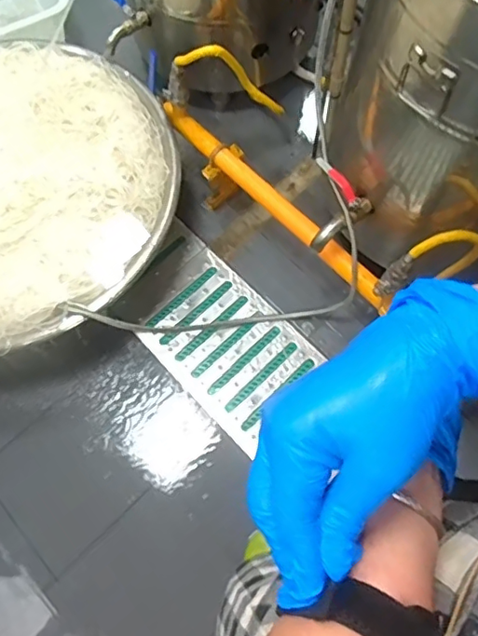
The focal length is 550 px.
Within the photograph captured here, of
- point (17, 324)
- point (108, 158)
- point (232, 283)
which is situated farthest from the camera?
point (232, 283)

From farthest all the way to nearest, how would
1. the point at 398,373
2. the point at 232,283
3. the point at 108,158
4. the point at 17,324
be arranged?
the point at 232,283
the point at 108,158
the point at 17,324
the point at 398,373

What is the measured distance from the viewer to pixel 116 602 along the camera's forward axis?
1.180 meters

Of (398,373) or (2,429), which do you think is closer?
(398,373)

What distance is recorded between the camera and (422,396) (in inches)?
9.23

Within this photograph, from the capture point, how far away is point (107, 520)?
1.241 meters

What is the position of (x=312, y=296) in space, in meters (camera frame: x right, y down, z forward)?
(0.200, -0.060, 1.521)

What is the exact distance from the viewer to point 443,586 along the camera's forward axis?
12.81 inches

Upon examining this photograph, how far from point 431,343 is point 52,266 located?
1.068m

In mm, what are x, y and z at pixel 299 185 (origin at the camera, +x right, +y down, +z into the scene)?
(170, -372, 1545)

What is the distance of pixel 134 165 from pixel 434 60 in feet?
2.367

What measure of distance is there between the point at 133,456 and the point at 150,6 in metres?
1.106

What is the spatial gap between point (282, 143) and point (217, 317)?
1.894 feet

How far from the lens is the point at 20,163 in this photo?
126.0 centimetres

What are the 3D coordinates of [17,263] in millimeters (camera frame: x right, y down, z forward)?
(-476, -116, 1169)

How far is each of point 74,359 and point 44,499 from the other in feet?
1.045

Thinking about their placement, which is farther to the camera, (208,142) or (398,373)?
(208,142)

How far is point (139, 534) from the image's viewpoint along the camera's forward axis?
123.7 cm

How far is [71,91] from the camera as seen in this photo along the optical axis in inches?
53.30

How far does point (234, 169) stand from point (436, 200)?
1.550ft

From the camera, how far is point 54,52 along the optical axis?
138.3 centimetres

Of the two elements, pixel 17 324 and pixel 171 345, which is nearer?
pixel 17 324

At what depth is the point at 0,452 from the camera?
1.266 meters
